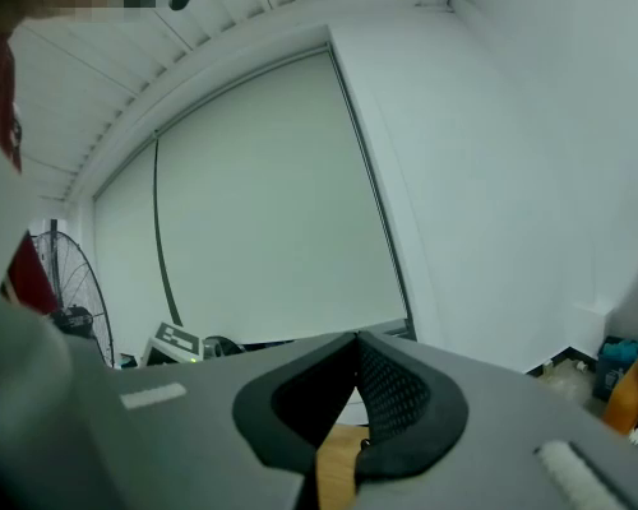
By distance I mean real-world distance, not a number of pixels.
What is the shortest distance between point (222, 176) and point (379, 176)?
1.043 m

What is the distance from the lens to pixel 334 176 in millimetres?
1022

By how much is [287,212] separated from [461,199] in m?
0.908

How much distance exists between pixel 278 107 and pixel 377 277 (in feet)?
4.147

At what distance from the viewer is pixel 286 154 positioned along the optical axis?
3.590 feet

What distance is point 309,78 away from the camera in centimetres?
103.6

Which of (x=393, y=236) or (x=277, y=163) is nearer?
(x=393, y=236)

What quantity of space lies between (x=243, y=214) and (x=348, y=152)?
0.747 metres

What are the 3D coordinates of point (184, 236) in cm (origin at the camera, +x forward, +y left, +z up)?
(134.4, 101.3, 12.0)

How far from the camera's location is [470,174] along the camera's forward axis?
65.2 cm

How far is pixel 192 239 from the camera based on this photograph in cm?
132.1

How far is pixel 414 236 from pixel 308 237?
0.570 m

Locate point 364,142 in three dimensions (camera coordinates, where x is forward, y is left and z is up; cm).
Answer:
(94.4, -23.5, 63.0)

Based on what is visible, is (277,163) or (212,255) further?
(212,255)

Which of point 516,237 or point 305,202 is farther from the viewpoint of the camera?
point 305,202

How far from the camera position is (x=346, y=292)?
3.405ft

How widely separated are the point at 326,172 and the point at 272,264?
61.4 cm

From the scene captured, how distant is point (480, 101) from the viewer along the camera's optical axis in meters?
0.591

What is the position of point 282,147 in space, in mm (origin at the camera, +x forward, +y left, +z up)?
(1100, 245, 659)

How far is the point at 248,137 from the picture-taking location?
3.827 ft

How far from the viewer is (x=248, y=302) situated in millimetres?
1208
